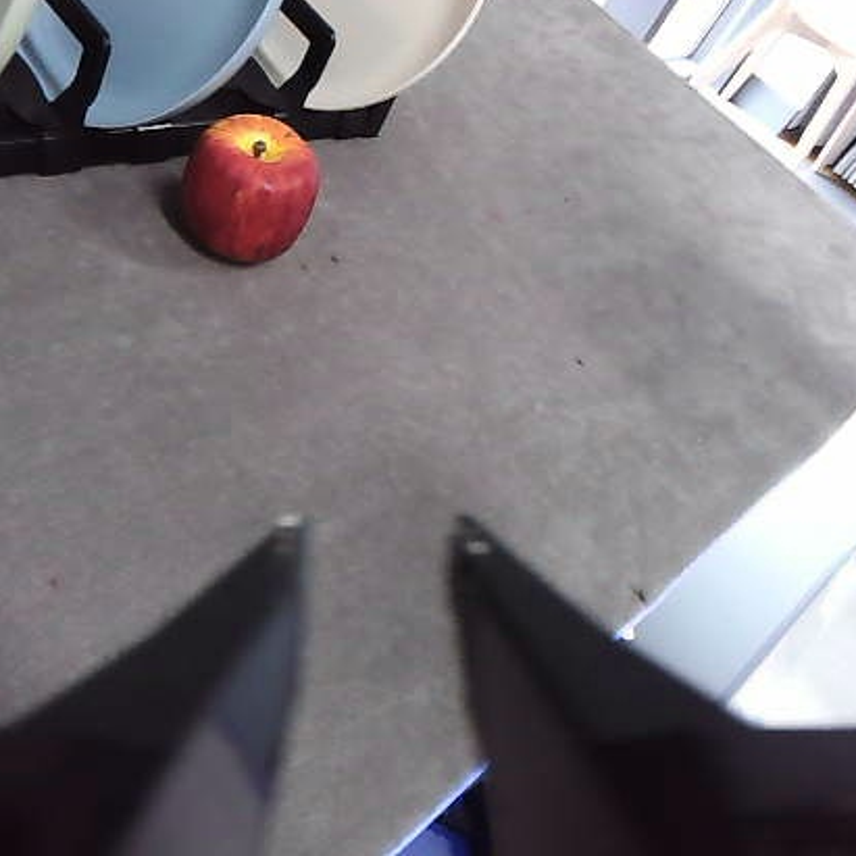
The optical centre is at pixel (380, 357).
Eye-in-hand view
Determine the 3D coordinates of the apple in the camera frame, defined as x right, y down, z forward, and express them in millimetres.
(-64, -91, 468)

